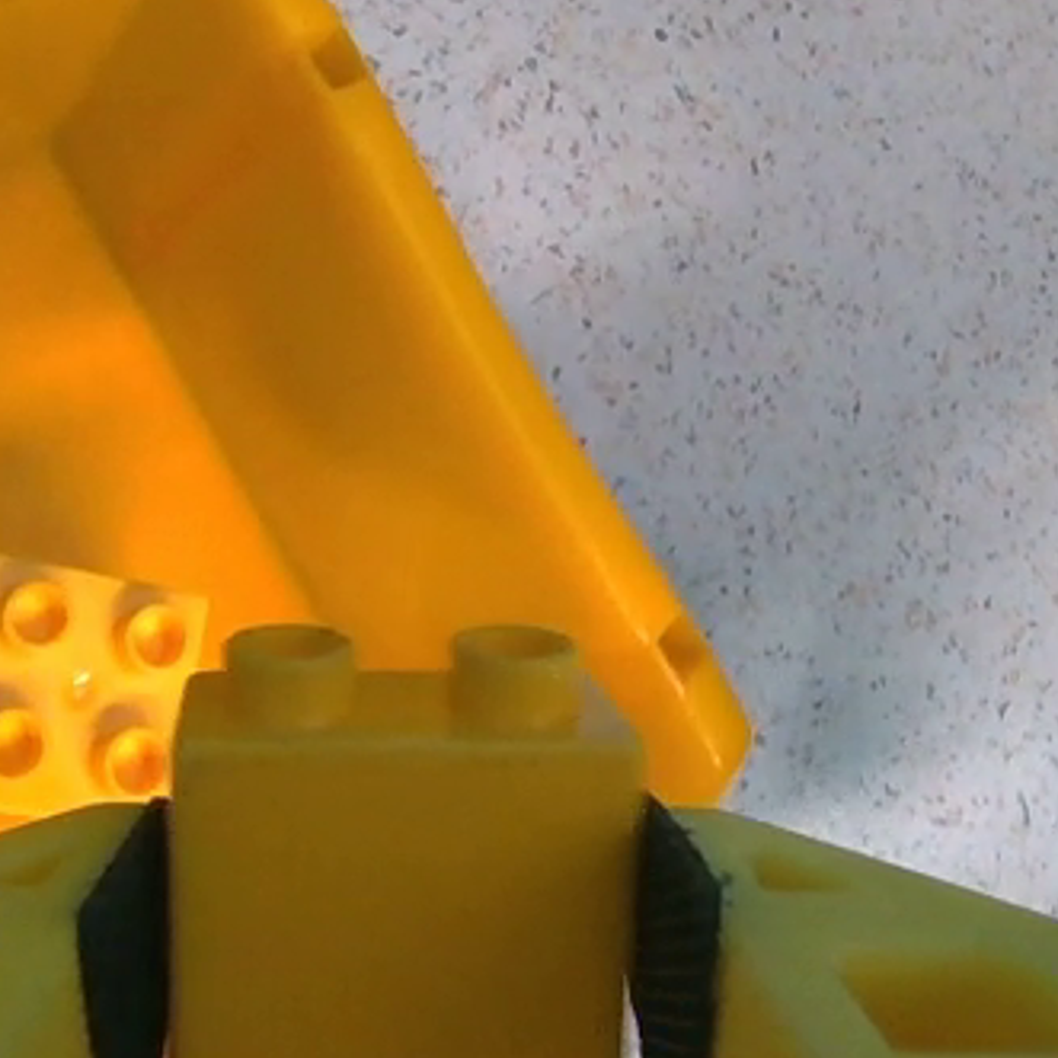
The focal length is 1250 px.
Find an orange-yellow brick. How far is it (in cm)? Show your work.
Pixel: (401, 864)
Edges: (171, 904), (634, 904)
Size in pixels = 634 - 171 = 463 px
Physical size ≈ 3.2 cm
Distance from the camera = focal length * physical size / size in pixels = 1250 * 3.2 / 463 = 8.6 cm
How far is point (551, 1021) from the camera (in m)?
0.087
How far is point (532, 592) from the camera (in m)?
0.169
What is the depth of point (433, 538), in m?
0.181
